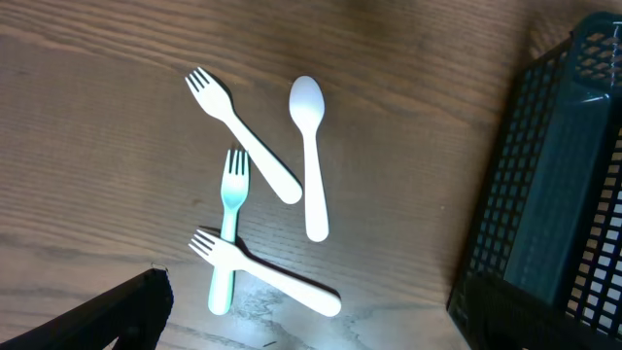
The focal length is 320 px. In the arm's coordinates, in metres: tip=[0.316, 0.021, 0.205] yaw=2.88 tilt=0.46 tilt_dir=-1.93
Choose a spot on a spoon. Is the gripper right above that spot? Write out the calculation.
Spoon: at (305, 97)
Where the gripper would land: (302, 209)
Gap right in the picture ≈ 0.002 m
Gap up in the picture ≈ 0.108 m
Picture right, in the arm's axes = (cos(yaw), sin(yaw)) = (cos(2.88), sin(2.88)) = (-0.966, 0.259)
Picture up, in the arm's axes = (-sin(yaw), cos(yaw)) = (-0.259, -0.966)
Move = gap right × picture right + gap up × picture up = 0.002 × (-0.966, 0.259) + 0.108 × (-0.259, -0.966) = (-0.030, -0.104) m
New position = tip + move = (0.316, 0.021) + (-0.030, -0.104) = (0.286, -0.083) m
Length of the move = √((-0.030)² + (-0.104)²) = 0.108 m
Lined up (within 0.02 m)? 0.108 ≥ 0.02, so no
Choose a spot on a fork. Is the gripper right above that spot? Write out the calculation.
Fork: at (210, 93)
Where the gripper would land: (302, 209)
Gap right in the picture ≈ -0.088 m
Gap up in the picture ≈ 0.110 m
Picture right, in the arm's axes = (cos(yaw), sin(yaw)) = (cos(2.88), sin(2.88)) = (-0.966, 0.259)
Picture up, in the arm's axes = (-sin(yaw), cos(yaw)) = (-0.259, -0.966)
Move = gap right × picture right + gap up × picture up = -0.088 × (-0.966, 0.259) + 0.110 × (-0.259, -0.966) = (0.057, -0.129) m
New position = tip + move = (0.316, 0.021) + (0.057, -0.129) = (0.373, -0.108) m
Length of the move = √(0.057² + (-0.129)²) = 0.141 m
Lined up (within 0.02 m)? 0.141 ≥ 0.02, so no
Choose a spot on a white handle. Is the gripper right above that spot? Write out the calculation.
White handle: at (279, 178)
Where the gripper would land: (302, 209)
Gap right in the picture ≈ -0.023 m
Gap up in the picture ≈ 0.030 m
Picture right, in the arm's axes = (cos(yaw), sin(yaw)) = (cos(2.88), sin(2.88)) = (-0.966, 0.259)
Picture up, in the arm's axes = (-sin(yaw), cos(yaw)) = (-0.259, -0.966)
Move = gap right × picture right + gap up × picture up = -0.023 × (-0.966, 0.259) + 0.030 × (-0.259, -0.966) = (0.014, -0.035) m
New position = tip + move = (0.316, 0.021) + (0.014, -0.035) = (0.330, -0.014) m
Length of the move = √(0.014² + (-0.035)²) = 0.038 m
Lined up (within 0.02 m)? 0.038 ≥ 0.02, so no
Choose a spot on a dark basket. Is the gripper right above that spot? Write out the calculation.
Dark basket: at (545, 242)
Where the gripper would land: (302, 209)
Gap right in the picture ≈ 0.246 m
Gap up in the picture ≈ -0.033 m
Picture right, in the arm's axes = (cos(yaw), sin(yaw)) = (cos(2.88), sin(2.88)) = (-0.966, 0.259)
Picture up, in the arm's axes = (-sin(yaw), cos(yaw)) = (-0.259, -0.966)
Move = gap right × picture right + gap up × picture up = 0.246 × (-0.966, 0.259) + (-0.033) × (-0.259, -0.966) = (-0.229, 0.096) m
New position = tip + move = (0.316, 0.021) + (-0.229, 0.096) = (0.087, 0.117) m
Length of the move = √((-0.229)² + 0.096²) = 0.248 m
Lined up (within 0.02 m)? 0.248 ≥ 0.02, so no
